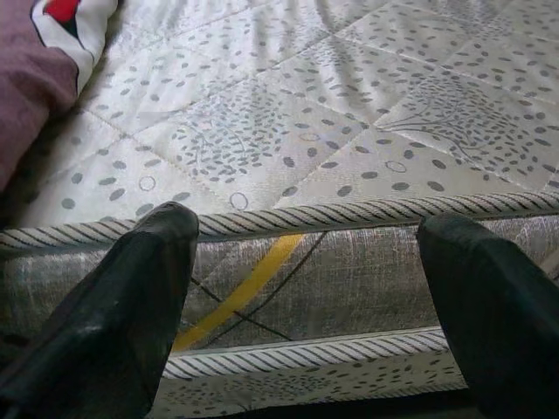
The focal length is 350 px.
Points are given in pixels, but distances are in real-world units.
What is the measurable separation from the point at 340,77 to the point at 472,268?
21.9 cm

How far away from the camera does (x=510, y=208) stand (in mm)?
174

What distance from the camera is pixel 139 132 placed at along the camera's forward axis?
0.213 metres

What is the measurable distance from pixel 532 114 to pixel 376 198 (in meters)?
0.138

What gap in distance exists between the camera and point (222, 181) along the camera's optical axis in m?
0.185

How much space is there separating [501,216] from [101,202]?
195 mm

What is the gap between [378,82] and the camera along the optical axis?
0.258 m

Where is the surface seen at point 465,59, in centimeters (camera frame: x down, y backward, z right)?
(-11.7, -28.1, 14.9)

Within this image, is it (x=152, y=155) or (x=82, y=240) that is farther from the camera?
(x=152, y=155)

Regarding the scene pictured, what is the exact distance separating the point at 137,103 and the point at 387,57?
19.4 cm

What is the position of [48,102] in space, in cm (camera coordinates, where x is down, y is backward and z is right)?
(-5.8, -19.8, -12.8)

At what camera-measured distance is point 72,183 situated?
0.183 m

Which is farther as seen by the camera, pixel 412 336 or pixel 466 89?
pixel 466 89

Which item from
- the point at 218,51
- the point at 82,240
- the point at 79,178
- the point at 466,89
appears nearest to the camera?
the point at 82,240

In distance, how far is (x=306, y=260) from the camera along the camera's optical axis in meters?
0.165

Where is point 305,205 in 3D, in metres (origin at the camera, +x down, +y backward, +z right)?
(-0.001, -0.174, 0.013)

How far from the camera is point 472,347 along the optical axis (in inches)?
2.95

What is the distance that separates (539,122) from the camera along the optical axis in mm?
222

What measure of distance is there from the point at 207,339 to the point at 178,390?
0.196ft

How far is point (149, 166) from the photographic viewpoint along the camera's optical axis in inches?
7.56

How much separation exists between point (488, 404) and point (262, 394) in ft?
0.672

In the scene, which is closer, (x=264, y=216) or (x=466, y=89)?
(x=264, y=216)

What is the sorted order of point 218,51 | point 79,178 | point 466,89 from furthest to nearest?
point 218,51 → point 466,89 → point 79,178
